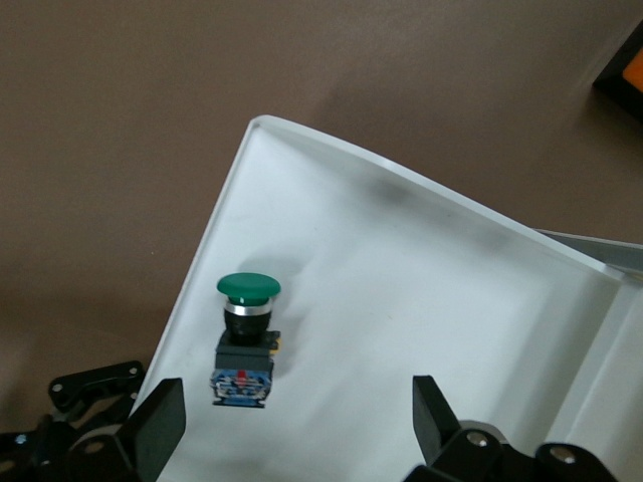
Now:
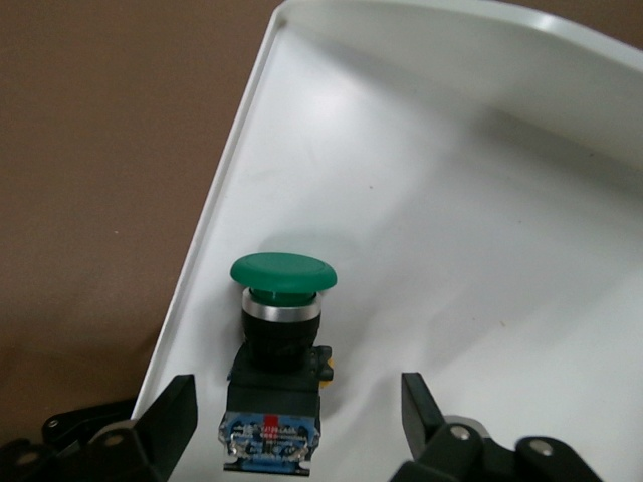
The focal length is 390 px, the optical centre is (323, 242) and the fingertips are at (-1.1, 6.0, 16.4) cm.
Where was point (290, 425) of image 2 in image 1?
[253, 376]
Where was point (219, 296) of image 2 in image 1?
[211, 294]
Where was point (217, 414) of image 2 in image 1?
[209, 370]
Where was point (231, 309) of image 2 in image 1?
[219, 304]
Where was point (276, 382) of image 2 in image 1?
[245, 351]
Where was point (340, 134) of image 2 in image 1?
[293, 193]
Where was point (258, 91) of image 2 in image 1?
[241, 165]
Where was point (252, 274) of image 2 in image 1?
[229, 287]
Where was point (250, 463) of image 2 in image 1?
[229, 400]
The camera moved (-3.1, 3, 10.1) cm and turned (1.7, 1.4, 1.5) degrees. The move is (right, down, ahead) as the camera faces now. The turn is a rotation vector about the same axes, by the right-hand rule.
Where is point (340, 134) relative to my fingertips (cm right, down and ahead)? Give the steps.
Match in image 1: (293, 193)
Lens distortion: small
Without the rotation = (293, 193) rotated by (-1.7, -1.4, -1.5) degrees = (282, 206)
Disparity in y = 206 - 134 = 72 px
Pixels from centre = 206 - 242 = -36 px
Depth = (focal length * move down - pixels from centre * move ahead) / disparity = (390 * 3 - (-36) * 10.1) / 72 = (1170 - (-363.6)) / 72 = 1533.6 / 72 = 21.3 cm
Right of the camera = (x - centre x) * depth / focal length = (340 - 323) * 21.3 / 390 = 0.9 cm
Down from the camera = (y - centre y) * depth / focal length = (134 - 242) * 21.3 / 390 = -5.9 cm
From the fingertips = (right, down, depth) - fingertips = (0.9, -5.9, 21.3) - (-1.1, 6.0, 16.4) = (2.0, -11.9, 4.9) cm
Between the fingers? no
